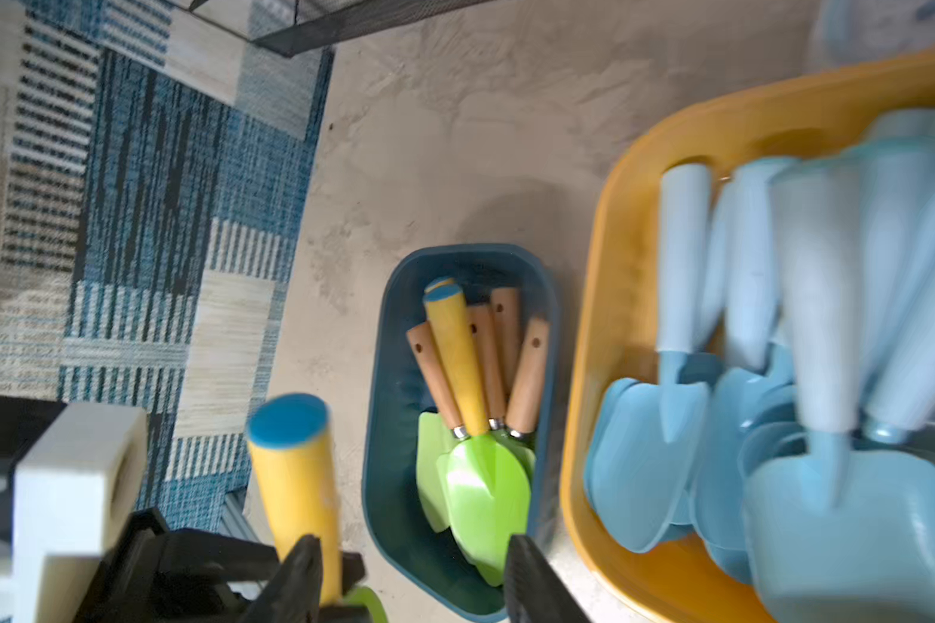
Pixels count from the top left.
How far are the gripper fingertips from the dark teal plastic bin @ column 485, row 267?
Around 25.6 cm.
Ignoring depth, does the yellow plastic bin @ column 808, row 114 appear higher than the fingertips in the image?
Yes.
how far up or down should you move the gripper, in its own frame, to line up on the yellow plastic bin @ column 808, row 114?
9.1 cm up.
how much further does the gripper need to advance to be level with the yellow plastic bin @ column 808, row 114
Around 15.1 cm.
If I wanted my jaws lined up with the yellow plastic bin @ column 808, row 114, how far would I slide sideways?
18.4 cm right.
